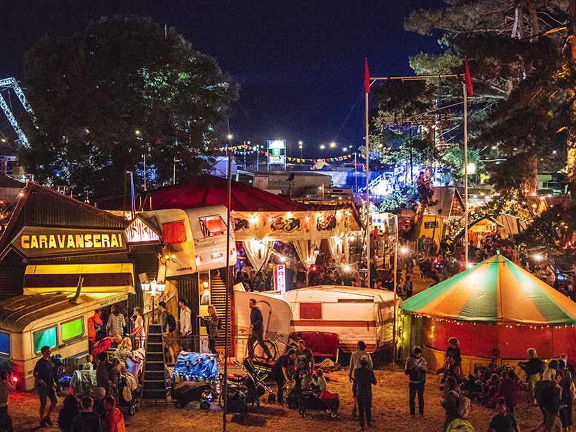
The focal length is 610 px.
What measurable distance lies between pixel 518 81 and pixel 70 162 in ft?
80.0

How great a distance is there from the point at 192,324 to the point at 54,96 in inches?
505

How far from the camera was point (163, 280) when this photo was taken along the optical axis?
52.9ft

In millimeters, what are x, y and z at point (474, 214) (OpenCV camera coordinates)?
(9631, -89, 32090)

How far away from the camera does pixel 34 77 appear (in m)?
24.4

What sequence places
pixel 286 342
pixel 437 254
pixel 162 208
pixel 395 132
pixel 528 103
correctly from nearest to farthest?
1. pixel 286 342
2. pixel 162 208
3. pixel 528 103
4. pixel 437 254
5. pixel 395 132

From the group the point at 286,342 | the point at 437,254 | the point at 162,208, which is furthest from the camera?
the point at 437,254

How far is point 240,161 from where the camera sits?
6243cm

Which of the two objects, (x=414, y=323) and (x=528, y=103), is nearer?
(x=414, y=323)

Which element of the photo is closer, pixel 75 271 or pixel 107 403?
pixel 107 403

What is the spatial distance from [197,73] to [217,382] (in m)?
17.5

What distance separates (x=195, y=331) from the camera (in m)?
17.0

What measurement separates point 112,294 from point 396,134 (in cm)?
3504

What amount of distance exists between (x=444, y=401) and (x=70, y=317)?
837 cm

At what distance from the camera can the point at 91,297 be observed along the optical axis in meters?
14.6

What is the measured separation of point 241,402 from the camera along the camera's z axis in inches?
440

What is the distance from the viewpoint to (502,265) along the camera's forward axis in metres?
14.6

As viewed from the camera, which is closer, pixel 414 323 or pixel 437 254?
pixel 414 323

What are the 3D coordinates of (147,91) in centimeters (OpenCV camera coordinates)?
(-598, -528, 2535)

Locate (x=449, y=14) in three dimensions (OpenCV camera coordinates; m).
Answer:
(9.18, -11.49, 35.28)

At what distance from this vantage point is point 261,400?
1242 cm

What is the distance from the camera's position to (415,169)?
145ft

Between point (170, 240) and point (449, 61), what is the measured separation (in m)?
25.3
